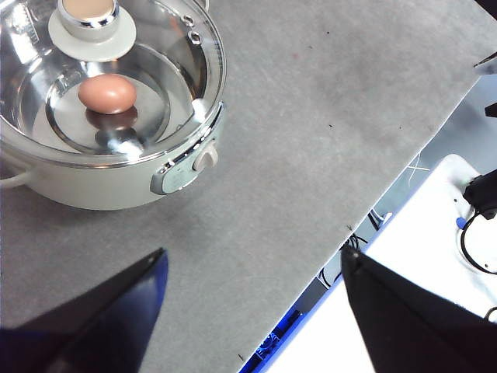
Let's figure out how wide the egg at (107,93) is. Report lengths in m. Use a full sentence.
The true width of the egg at (107,93) is 0.042 meters.
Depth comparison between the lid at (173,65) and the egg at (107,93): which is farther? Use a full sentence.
Given the lid at (173,65) and the egg at (107,93), the farther one from the lens is the lid.
